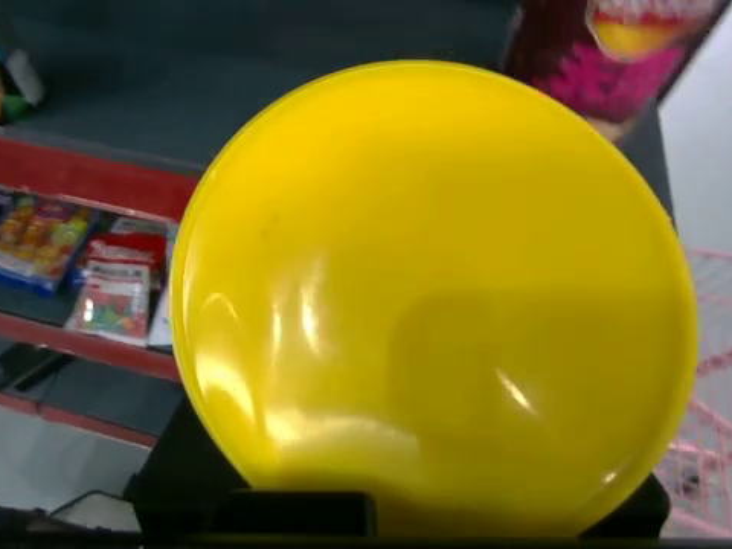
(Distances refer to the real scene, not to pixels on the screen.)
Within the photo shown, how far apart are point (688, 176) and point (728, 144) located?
0.224m

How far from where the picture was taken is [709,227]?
5.515 feet

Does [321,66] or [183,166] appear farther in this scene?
[321,66]

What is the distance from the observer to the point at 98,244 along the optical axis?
75.3cm

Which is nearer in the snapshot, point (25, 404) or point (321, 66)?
point (321, 66)

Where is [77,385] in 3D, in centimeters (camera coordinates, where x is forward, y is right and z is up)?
(107.5, -65.7, -25.2)

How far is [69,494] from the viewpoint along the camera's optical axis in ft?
3.458

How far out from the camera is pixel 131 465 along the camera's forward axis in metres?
1.089

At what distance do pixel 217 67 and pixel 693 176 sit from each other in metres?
1.832

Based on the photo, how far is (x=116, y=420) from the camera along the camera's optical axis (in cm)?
105.1

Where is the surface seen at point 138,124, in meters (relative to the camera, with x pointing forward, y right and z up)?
(0.373, -0.178, 0.116)

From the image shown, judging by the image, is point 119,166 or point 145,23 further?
point 145,23

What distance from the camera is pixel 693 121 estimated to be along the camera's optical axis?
1866 millimetres

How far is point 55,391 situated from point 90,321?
0.486 meters

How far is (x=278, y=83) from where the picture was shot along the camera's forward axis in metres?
0.414

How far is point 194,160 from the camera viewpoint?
355mm

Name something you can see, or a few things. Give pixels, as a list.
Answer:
- yellow-lidded can [436, 290]

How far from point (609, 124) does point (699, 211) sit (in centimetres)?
174.6
